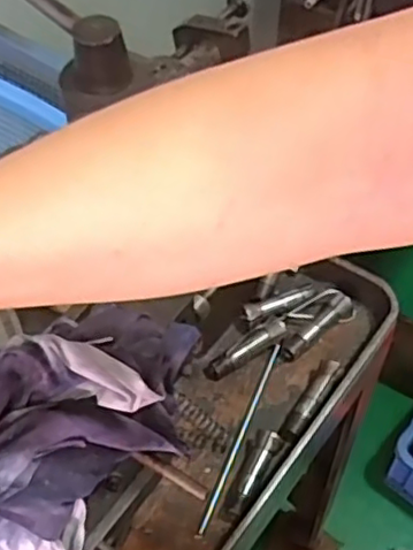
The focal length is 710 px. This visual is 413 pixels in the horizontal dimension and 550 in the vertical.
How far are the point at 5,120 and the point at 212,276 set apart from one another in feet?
1.737

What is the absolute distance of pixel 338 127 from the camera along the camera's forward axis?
0.227 m

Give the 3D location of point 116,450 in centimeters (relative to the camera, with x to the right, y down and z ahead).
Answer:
(-4.7, 9.1, 36.0)

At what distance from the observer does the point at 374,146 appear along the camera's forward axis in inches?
8.97

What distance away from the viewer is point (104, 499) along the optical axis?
399mm

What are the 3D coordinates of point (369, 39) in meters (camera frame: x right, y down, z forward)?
(0.049, -0.070, 0.232)

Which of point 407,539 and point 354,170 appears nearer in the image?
point 354,170

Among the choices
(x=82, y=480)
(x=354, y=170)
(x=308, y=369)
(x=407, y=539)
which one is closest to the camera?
(x=354, y=170)

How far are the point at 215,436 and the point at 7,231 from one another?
15.67 inches

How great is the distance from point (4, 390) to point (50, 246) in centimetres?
13.5

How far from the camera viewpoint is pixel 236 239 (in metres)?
0.244

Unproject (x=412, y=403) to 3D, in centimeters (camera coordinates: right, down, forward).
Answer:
(39.4, 24.7, 135.4)

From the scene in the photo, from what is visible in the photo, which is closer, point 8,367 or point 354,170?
point 354,170

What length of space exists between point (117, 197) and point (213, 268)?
4.3 centimetres

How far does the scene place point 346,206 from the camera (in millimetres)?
242

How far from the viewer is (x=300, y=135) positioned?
22.9cm

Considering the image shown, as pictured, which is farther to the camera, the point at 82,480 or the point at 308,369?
the point at 308,369

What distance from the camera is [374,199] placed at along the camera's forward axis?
24.1 centimetres

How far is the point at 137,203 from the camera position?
0.234m

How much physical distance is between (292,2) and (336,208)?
29.79 inches

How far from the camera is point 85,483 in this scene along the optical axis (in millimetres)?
348

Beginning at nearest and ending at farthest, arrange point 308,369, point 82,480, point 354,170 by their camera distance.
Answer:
point 354,170 < point 82,480 < point 308,369
